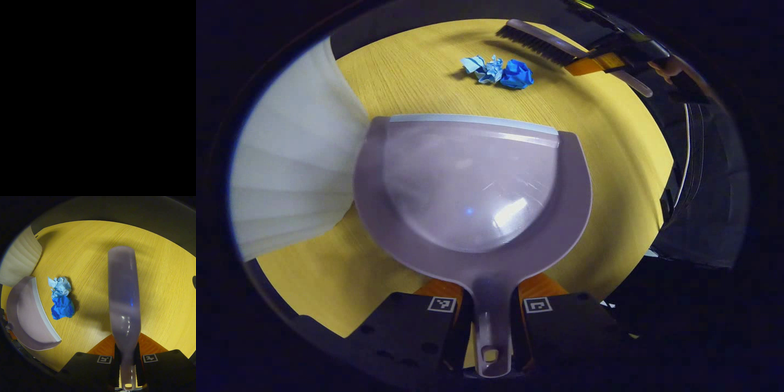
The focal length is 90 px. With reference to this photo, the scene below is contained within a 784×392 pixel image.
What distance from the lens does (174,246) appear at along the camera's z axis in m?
0.142

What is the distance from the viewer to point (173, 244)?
14.3 centimetres

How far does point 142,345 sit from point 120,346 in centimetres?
2.8

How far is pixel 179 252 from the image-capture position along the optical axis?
0.137 meters

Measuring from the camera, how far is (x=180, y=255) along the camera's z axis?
0.137 m

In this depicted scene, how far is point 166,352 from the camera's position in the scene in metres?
0.044

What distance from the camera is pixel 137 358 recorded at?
0.178 feet

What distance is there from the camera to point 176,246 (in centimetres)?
14.0

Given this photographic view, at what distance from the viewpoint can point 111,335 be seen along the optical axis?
0.110m

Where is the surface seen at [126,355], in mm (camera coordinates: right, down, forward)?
(28, 90, 81)

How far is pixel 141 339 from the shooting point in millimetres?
88

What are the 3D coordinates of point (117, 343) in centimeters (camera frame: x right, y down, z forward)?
(2.0, 7.0, 9.1)

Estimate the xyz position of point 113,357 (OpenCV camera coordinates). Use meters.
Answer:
(0.009, 0.071, 0.065)
